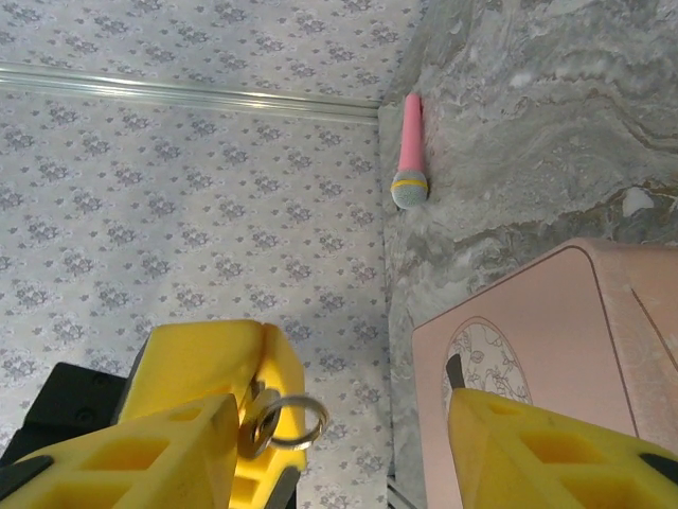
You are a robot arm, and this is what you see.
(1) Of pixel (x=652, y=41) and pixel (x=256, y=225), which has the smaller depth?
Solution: Pixel (x=652, y=41).
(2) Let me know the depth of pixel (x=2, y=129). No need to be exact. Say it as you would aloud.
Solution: Seventy-five centimetres.
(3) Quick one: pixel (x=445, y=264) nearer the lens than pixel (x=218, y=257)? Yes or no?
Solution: Yes.
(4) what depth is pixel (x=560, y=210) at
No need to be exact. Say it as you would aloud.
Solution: Thirty-three centimetres.
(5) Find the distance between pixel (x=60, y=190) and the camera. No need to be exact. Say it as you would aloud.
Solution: Seventy-five centimetres.
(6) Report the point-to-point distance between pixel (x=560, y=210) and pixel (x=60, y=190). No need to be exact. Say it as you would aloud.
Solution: Eighty-one centimetres.
